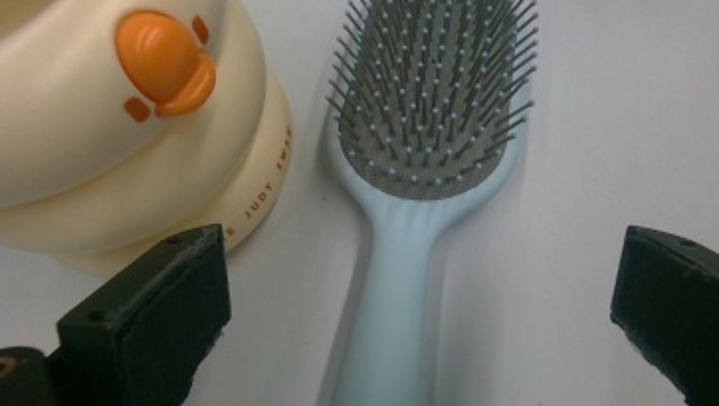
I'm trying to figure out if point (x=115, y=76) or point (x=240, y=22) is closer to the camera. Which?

point (x=115, y=76)

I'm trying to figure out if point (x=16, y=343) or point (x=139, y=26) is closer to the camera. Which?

point (x=139, y=26)

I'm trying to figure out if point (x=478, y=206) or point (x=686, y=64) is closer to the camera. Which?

point (x=478, y=206)

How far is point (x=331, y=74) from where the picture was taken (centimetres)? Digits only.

19.7

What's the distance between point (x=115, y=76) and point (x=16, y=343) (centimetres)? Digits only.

13.5

